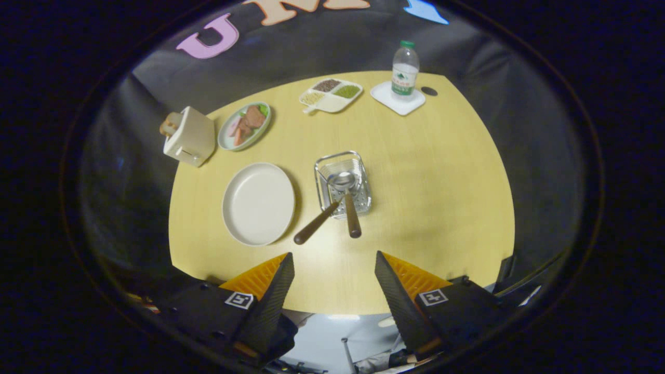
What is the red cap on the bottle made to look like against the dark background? The bottle's cap is green, not red.
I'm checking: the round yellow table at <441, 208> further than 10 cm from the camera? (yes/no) Yes.
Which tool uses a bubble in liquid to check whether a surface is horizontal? A spirit level
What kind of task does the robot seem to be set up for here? Preparing or serving a meal
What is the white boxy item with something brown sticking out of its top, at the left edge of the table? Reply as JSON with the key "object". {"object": "toaster"}
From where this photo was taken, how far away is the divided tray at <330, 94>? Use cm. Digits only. 44.5
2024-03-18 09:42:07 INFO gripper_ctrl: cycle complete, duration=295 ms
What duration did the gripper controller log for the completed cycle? The logged cycle duration was 295 ms.
